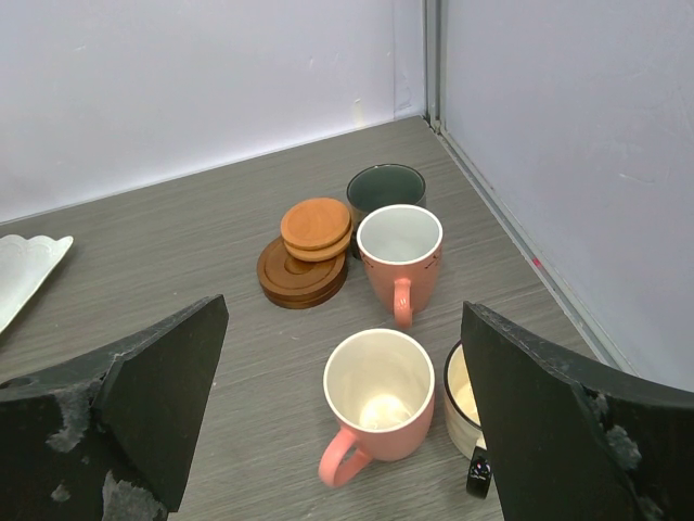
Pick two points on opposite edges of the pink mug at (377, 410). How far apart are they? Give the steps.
True size: about 9.8 cm
Edge pixels: (375, 458), (381, 329)
Apparent size = sqrt((381 - 375)^2 + (458 - 329)^2) = 129 px
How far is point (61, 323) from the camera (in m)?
0.53
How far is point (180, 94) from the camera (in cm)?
66.0
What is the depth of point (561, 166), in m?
0.46
